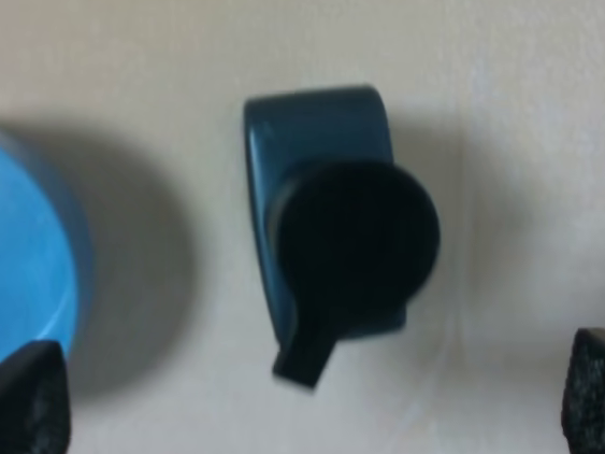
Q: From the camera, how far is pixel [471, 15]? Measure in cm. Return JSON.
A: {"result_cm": 26}
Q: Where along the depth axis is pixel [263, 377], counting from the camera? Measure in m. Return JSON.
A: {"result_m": 0.27}
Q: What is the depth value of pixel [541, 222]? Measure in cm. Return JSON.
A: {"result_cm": 27}
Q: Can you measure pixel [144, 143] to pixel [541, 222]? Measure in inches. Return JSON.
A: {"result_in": 6}
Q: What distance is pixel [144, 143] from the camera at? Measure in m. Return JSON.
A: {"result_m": 0.25}
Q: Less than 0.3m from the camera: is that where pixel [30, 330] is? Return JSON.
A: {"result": true}
